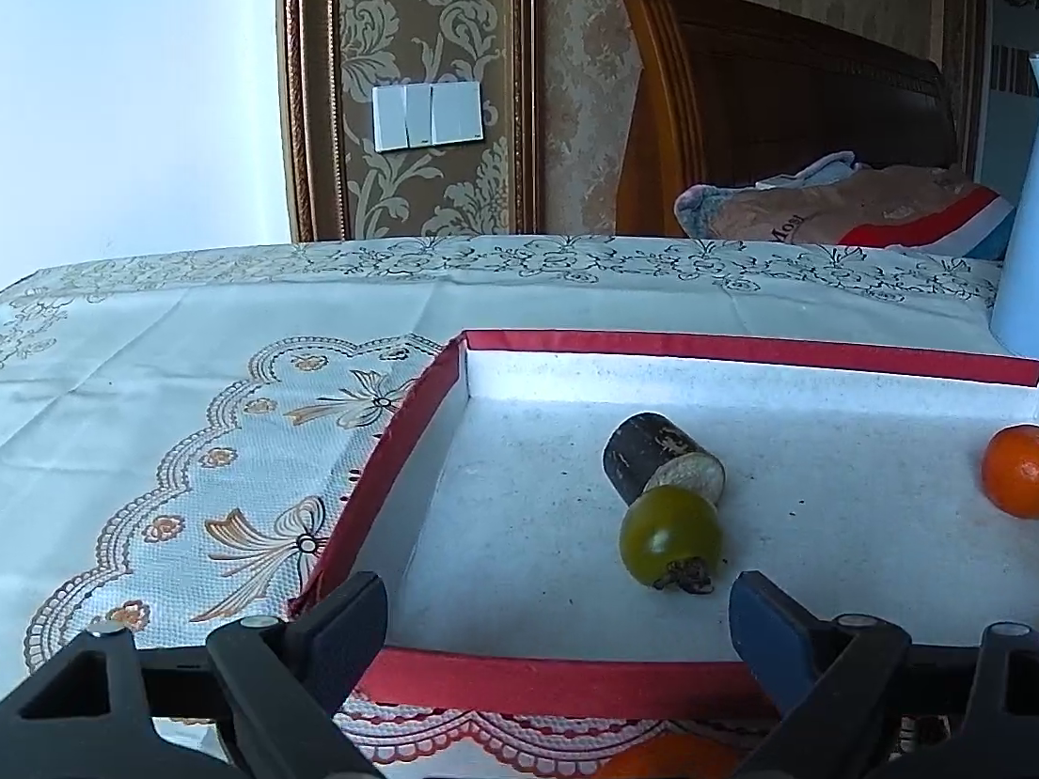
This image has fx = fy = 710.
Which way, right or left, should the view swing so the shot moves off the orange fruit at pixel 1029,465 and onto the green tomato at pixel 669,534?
left
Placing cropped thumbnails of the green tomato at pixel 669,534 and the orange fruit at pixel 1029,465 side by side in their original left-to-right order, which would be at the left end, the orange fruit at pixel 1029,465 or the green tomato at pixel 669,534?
the green tomato
